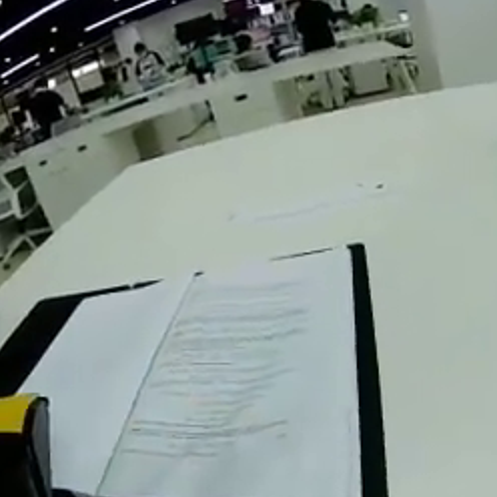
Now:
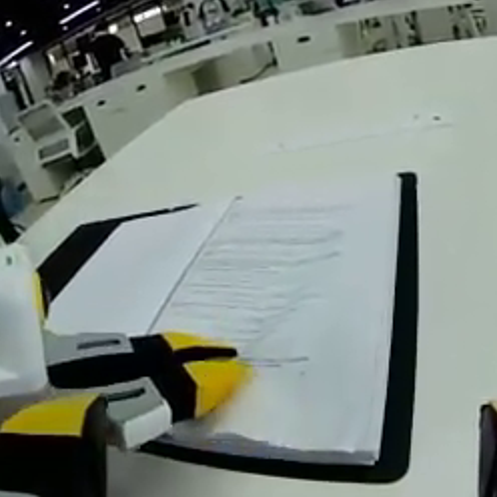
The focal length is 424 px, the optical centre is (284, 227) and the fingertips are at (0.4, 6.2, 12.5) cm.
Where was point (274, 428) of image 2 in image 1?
[259, 489]
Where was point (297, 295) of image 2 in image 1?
[268, 368]
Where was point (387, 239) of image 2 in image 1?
[345, 310]
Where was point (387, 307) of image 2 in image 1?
[351, 372]
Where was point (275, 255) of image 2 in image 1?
[242, 332]
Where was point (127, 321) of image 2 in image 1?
[107, 402]
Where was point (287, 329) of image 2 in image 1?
[262, 400]
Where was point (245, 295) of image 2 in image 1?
[218, 371]
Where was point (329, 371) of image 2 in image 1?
[307, 435]
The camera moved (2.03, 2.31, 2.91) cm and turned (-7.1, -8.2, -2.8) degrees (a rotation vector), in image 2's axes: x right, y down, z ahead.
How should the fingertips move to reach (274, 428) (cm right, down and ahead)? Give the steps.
Same point in image 1: (259, 489)
Lens distortion: too large to triangulate
Depth ≈ 20.6 cm
Right of the camera ≈ -0.5 cm
Down from the camera ≈ 10.6 cm
Offset = (right, down, depth) − fingertips = (-0.5, 10.6, 20.6) − (0.4, 6.2, 12.5) = (-0.9, 4.4, 8.1) cm
Would closing now pinch that exact spot? no
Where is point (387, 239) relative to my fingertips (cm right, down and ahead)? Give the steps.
Same point in image 1: (345, 310)
Lens distortion: too large to triangulate
Depth ≈ 32.8 cm
Right of the camera ≈ 8.2 cm
Down from the camera ≈ 0.9 cm
Offset = (right, down, depth) − fingertips = (8.2, 0.9, 32.8) − (0.4, 6.2, 12.5) = (7.8, -5.3, 20.3) cm
Would closing now pinch that exact spot? no
